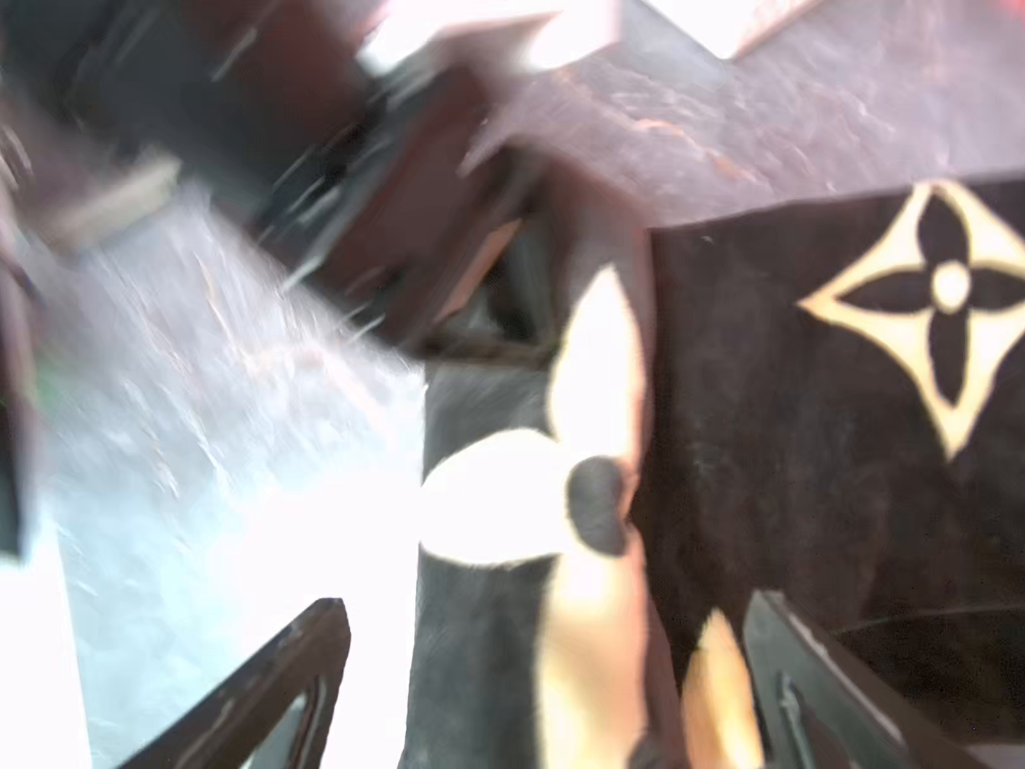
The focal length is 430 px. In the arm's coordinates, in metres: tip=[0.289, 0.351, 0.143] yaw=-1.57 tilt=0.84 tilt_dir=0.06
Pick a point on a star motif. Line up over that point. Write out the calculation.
Star motif: at (951, 288)
Going straight down, the gripper lands at: (553, 606)
Gap right in the image ≈ 0.211 m
Gap up in the image ≈ 0.142 m
Image right, in the arm's axes = (cos(yaw), sin(yaw)) = (cos(-1.57), sin(-1.57)) = (0.001, -1.000)
Image up, in the arm's axes = (-sin(yaw), cos(yaw)) = (1.000, 0.001)
Move = gap right × image right + gap up × image up = 0.211 × (0.001, -1.000) + 0.142 × (1.000, 0.001) = (0.142, -0.211) m
Target = tip + move = (0.289, 0.351) + (0.142, -0.211) = (0.431, 0.140) m
Length of the move = √(0.142² + (-0.211)²) = 0.254 m
Lined up before moving (within 0.02 m)? 0.254 ≥ 0.02, so no
